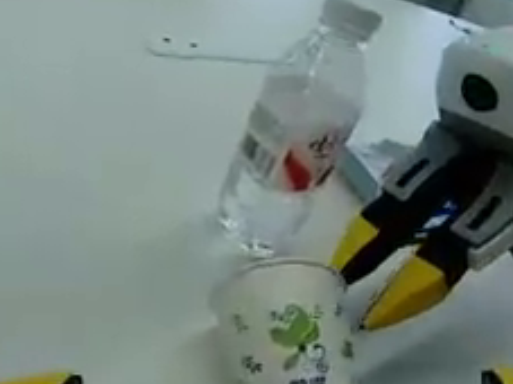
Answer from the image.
Q1. How far off is the white cap at pixel (x=342, y=14) from the cup at pixel (x=285, y=344) (cm)? Just the number.
A1. 16.6

Q2. Looking at the picture, what's the actual width of the bottle at pixel (x=306, y=111) (cm)? Just the number.
A2. 5.4

Q3. For this image, determine the depth of the cup at pixel (x=285, y=344). (Unit: cm) Just the number.
A3. 20.2

Q4. What's the distance from my viewpoint to the bottle at pixel (x=306, y=111) (cm)? Just the number.
A4. 25.8

